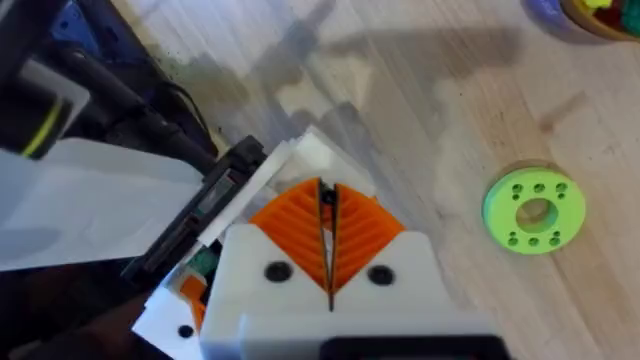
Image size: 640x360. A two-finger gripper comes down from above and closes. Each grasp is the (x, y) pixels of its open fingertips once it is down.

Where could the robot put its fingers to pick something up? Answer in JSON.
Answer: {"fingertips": [[484, 240], [528, 208]]}

